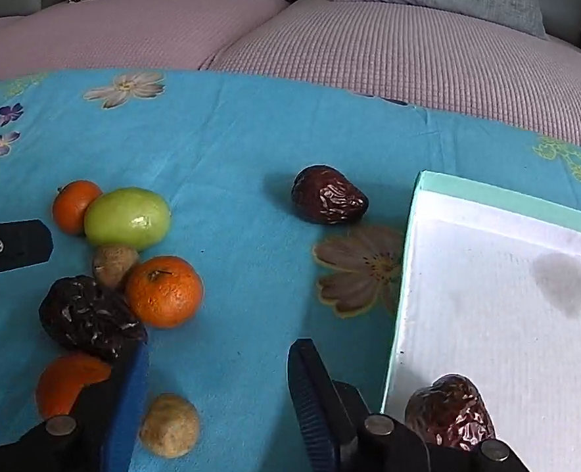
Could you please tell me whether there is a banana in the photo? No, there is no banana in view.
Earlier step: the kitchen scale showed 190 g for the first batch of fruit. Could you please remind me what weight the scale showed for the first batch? It showed 190 g.
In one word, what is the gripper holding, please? Nothing
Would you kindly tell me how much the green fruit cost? I can't tell the price of the green fruit from a photo.
Please report the distance between the lens and the green apple located at (126,217). (Unit: m) Leave out the unit. 0.206
